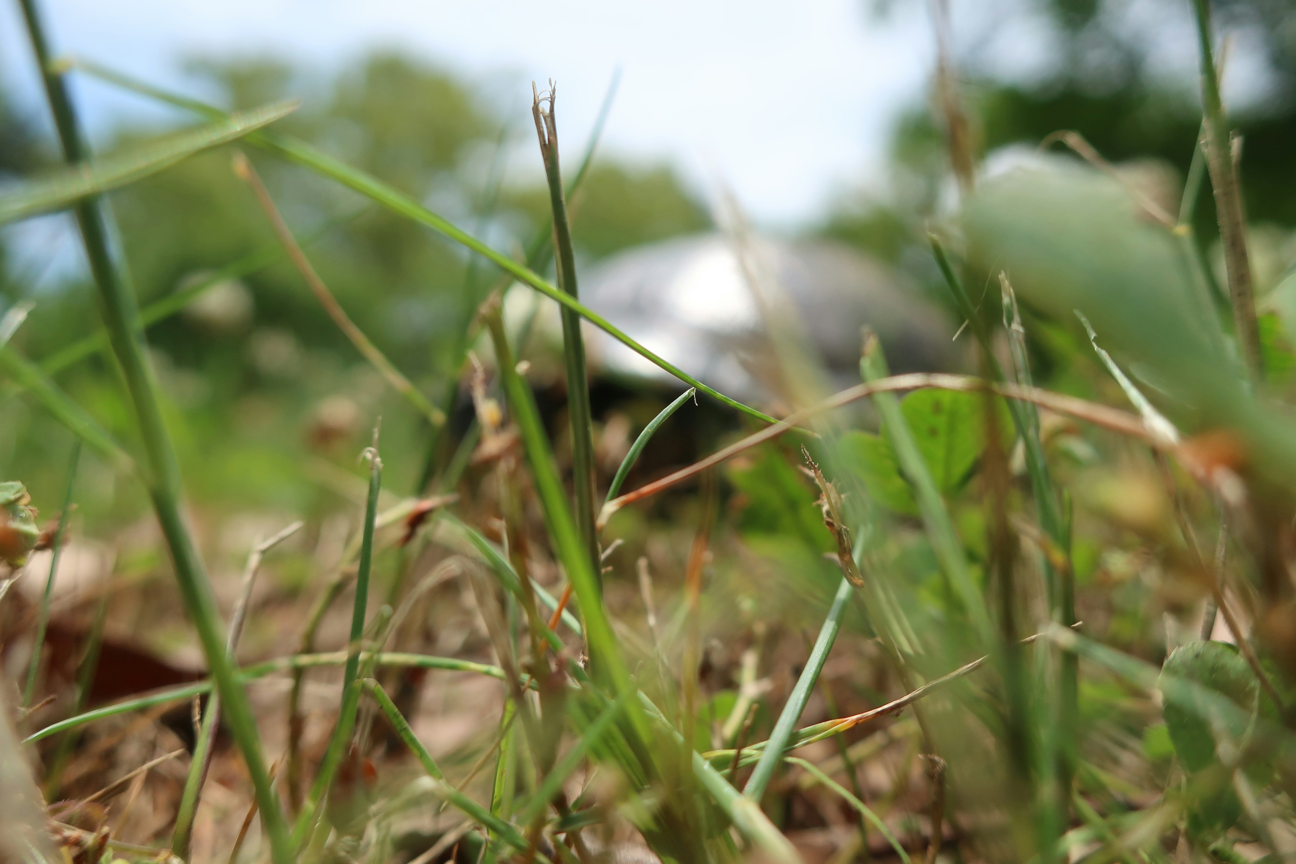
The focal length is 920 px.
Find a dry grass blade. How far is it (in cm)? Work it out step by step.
Pixel: (898, 383)
Edges: (603, 508), (1139, 419)
Apparent span = √((1139 - 603)² + (508 - 419)²) = 543 px
Real span ≈ 6.2 cm
Depth = focal length · real span / apparent span = 920 · 6.2 / 543 = 10.5 cm
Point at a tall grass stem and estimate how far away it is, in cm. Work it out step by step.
Pixel: (51, 579)
Edges: (25, 706), (79, 439)
Apparent span = √((79 - 25)² + (706 - 439)²) = 272 px
Real span ≈ 4.3 cm
Depth = focal length · real span / apparent span = 920 · 4.3 / 272 = 14.5 cm
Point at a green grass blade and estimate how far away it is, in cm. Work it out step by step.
Pixel: (419, 216)
Edges: (77, 61), (771, 419)
Apparent span = √((771 - 77)² + (419 - 61)²) = 781 px
Real span ≈ 10.6 cm
Depth = focal length · real span / apparent span = 920 · 10.6 / 781 = 12.5 cm
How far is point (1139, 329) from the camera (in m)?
0.07
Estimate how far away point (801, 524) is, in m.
0.18
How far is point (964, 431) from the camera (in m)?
0.15
